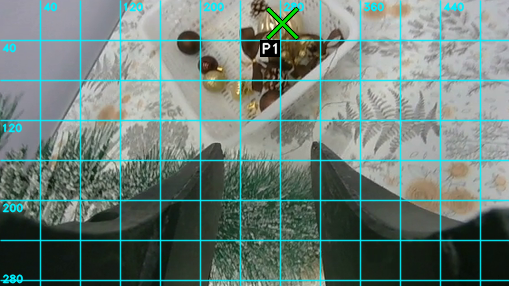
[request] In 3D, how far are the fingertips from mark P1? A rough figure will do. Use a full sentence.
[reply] Distance from the claw tips to mark P1 is estimated at 43 cm.
